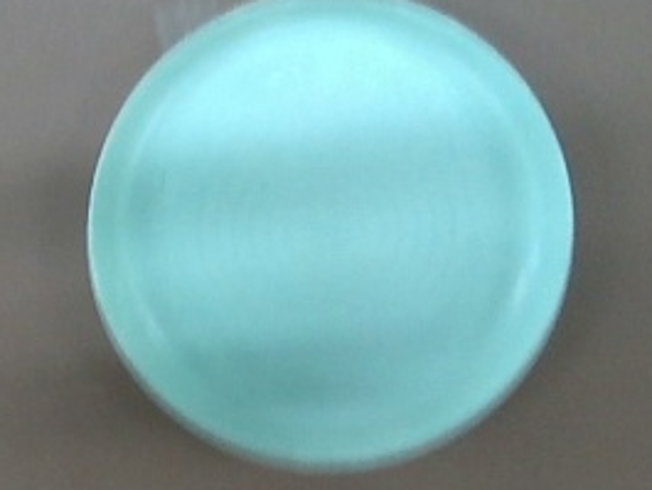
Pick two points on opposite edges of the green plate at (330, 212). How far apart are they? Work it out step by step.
Physical span ≈ 18.8 cm
Edges: (89, 230), (572, 230)
Span in pixels = 572 - 89 = 483 px
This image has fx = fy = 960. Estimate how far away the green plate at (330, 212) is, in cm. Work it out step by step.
Distance = focal length * physical span / span in pixels = 960 * 18.8 / 483 = 37.4 cm
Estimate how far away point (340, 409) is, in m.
0.393
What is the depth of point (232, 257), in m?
0.380
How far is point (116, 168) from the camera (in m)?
0.374
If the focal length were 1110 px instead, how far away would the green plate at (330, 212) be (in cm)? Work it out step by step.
Distance = focal length * physical span / span in pixels = 1110 * 18.8 / 483 = 43.2 cm
